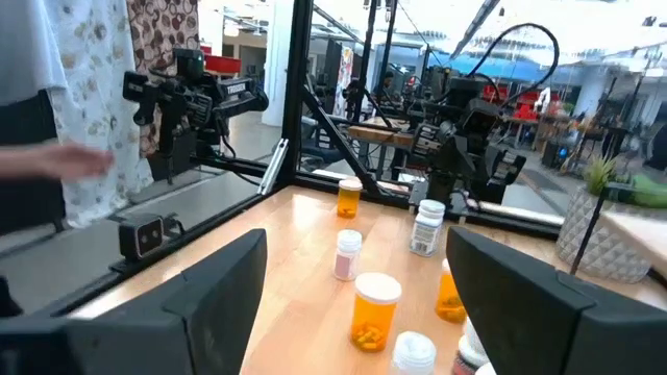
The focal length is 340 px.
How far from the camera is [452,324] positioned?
1.279ft

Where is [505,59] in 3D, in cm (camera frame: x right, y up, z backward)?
(189.3, 140.3, -365.5)

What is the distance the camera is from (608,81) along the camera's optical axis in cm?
369.8

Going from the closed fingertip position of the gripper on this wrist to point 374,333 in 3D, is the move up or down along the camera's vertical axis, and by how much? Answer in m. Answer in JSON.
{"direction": "down", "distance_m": 0.123}

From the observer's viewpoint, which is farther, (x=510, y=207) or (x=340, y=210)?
(x=510, y=207)

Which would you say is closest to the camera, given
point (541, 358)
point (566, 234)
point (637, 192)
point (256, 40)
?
point (541, 358)

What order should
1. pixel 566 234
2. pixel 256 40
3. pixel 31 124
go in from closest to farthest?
pixel 566 234 < pixel 31 124 < pixel 256 40

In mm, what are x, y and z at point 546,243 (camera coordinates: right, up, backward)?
(428, -109, -670)

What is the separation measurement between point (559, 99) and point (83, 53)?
475.4cm

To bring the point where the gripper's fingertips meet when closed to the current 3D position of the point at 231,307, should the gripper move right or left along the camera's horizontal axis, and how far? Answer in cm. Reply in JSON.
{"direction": "left", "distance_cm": 3.4}

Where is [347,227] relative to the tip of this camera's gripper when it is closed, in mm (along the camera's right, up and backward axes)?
(18, -53, -514)

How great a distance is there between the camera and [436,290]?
45.9 cm

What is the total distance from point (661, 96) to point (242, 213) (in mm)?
4473

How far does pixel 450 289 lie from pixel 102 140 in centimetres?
261.1

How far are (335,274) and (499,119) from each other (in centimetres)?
36.0

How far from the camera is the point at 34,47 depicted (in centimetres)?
162.9

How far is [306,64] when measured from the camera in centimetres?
77.4

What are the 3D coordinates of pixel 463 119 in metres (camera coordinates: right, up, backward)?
(0.221, 0.117, -0.569)

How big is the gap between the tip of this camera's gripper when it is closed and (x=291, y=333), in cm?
26.6

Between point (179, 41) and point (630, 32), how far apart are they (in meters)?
4.634

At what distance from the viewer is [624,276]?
21.19 inches

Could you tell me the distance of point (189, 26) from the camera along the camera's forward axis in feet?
10.550

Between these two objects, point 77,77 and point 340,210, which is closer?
point 340,210

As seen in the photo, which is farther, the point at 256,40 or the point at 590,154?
the point at 256,40

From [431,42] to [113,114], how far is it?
3234 mm

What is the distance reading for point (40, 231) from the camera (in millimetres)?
2105

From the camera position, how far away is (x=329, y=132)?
77.2 centimetres
